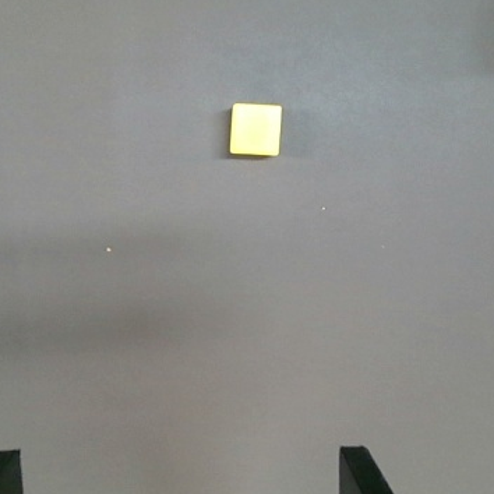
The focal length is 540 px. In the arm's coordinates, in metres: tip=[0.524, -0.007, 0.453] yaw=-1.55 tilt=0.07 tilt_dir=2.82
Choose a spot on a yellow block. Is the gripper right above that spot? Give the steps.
Yellow block: pixel (256, 134)
Spot straight below the gripper: (212, 242)
Gap right in the image ≈ 0.045 m
Gap up in the image ≈ 0.115 m
Image right, in the arm's axes = (cos(yaw), sin(yaw)) = (cos(-1.55), sin(-1.55)) = (0.021, -1.000)
Image up, in the arm's axes = (-sin(yaw), cos(yaw)) = (1.000, 0.021)
Move = gap right × image right + gap up × image up = 0.045 × (0.021, -1.000) + 0.115 × (1.000, 0.021) = (0.116, -0.043) m
Target = tip + move = (0.524, -0.007) + (0.116, -0.043) = (0.640, -0.050) m
Length of the move = √(0.116² + (-0.043)²) = 0.124 m
Lined up (within 0.02 m)? 0.124 ≥ 0.02, so no
